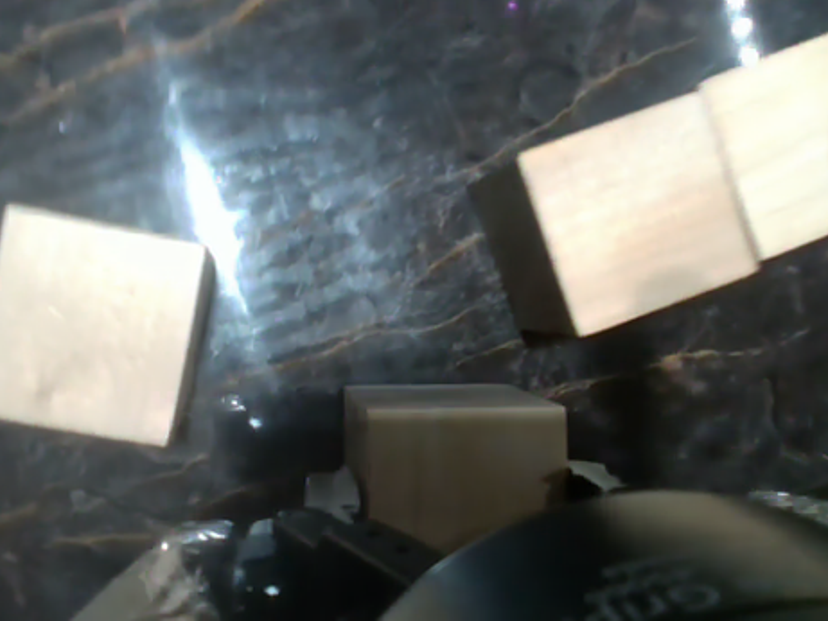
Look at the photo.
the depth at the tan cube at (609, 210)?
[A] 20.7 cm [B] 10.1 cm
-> [A] 20.7 cm
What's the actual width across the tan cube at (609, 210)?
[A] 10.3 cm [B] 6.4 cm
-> [B] 6.4 cm
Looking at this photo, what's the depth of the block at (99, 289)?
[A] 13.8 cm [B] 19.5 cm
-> [B] 19.5 cm
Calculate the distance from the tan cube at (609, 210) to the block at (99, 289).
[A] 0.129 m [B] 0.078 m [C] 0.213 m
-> [A] 0.129 m
